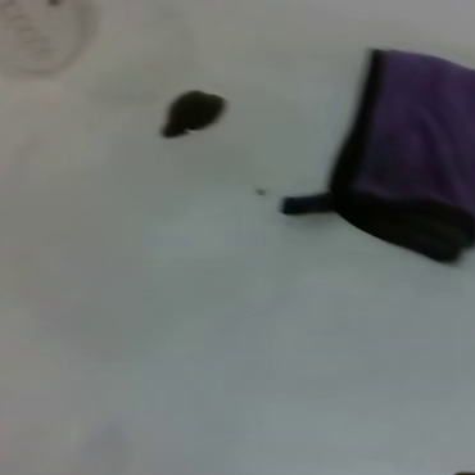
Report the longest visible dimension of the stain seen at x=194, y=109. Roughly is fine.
42mm.

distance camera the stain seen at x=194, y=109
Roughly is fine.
543mm.

